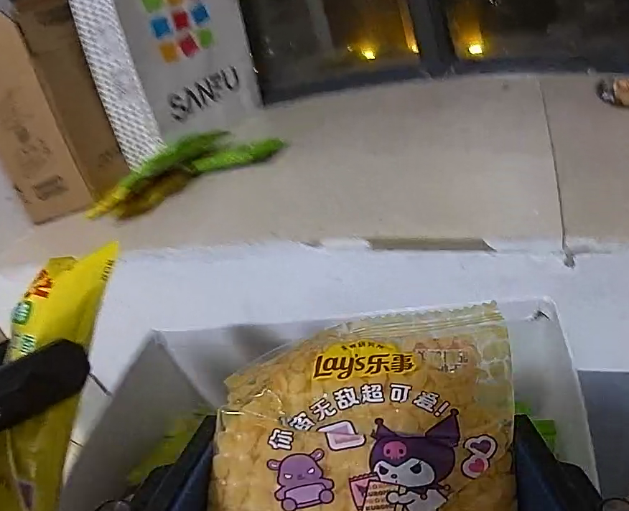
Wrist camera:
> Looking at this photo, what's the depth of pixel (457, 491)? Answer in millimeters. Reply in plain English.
The depth is 85 millimeters.
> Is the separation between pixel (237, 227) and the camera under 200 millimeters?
no
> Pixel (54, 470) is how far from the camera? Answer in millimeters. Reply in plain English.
126 millimeters from the camera.
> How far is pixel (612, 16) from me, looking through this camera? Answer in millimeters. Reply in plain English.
Approximately 531 millimeters.
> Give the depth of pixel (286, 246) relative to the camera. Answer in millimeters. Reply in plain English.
356 millimeters.
